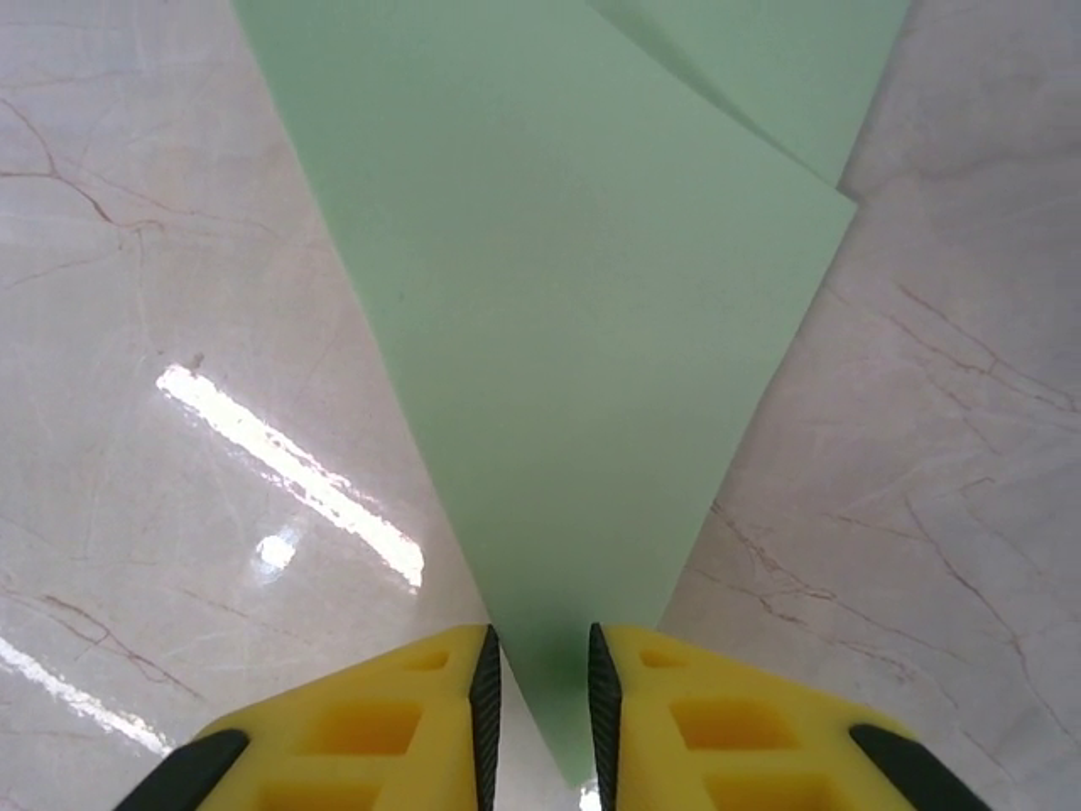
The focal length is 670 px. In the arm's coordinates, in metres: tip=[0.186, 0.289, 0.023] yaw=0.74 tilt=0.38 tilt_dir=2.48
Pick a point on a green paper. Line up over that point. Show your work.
Green paper: at (583, 261)
Where the gripper would land: (548, 617)
Offset right in the picture ≈ 0.007 m
Offset up in the picture ≈ 0.056 m
Picture right, in the arm's axes = (cos(yaw), sin(yaw)) = (cos(0.74), sin(0.74)) = (0.738, 0.674)
Picture up, in the arm's axes = (-sin(yaw), cos(yaw)) = (-0.674, 0.738)
Move = offset right × picture right + offset up × picture up = 0.007 × (0.738, 0.674) + 0.056 × (-0.674, 0.738) = (-0.033, 0.046) m
Target = tip + move = (0.186, 0.289) + (-0.033, 0.046) = (0.153, 0.335) m
Distance to move = √((-0.033)² + 0.046²) = 0.057 m
Lined up to begin with (within 0.02 m)? 0.057 ≥ 0.02, so no
